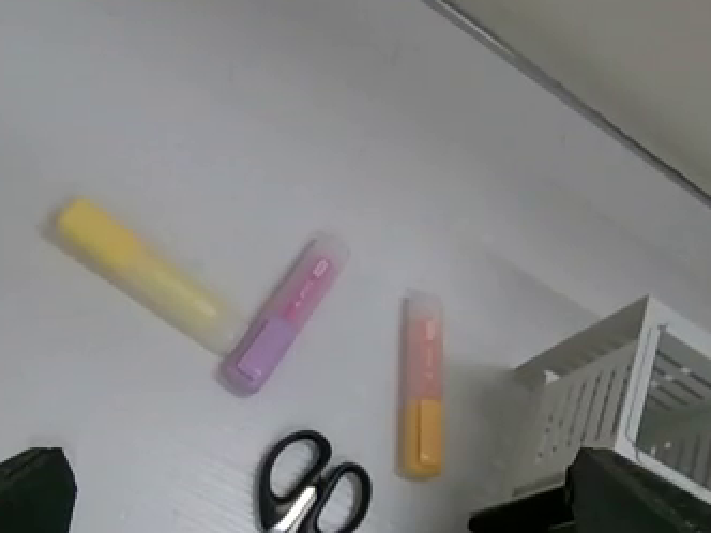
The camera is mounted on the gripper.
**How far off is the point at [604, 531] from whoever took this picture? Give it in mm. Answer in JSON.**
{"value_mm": 129}

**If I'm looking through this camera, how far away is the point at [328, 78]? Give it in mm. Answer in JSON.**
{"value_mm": 590}

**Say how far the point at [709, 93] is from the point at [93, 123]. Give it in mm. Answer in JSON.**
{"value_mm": 457}

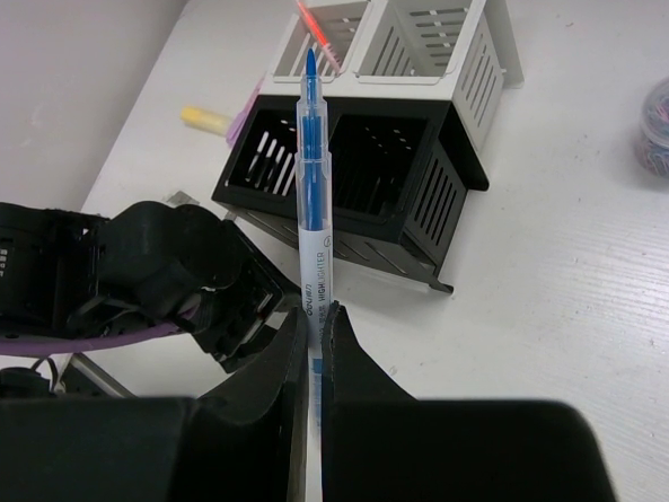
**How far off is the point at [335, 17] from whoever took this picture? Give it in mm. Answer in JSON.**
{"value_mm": 403}

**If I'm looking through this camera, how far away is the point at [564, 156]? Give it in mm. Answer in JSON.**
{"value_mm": 379}

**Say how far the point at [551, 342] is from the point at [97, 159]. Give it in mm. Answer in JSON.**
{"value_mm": 777}

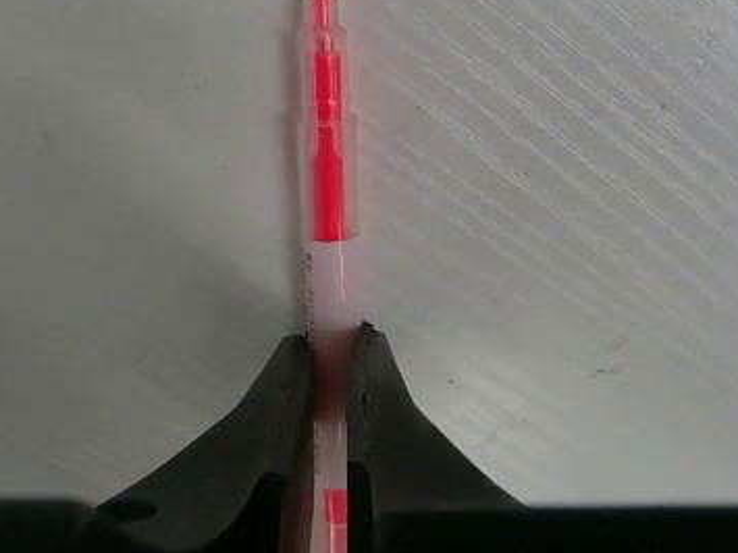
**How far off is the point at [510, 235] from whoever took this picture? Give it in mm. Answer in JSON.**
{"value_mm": 143}

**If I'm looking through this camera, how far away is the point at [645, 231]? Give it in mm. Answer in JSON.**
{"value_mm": 143}

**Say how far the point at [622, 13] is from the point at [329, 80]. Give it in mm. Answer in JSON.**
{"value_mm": 48}

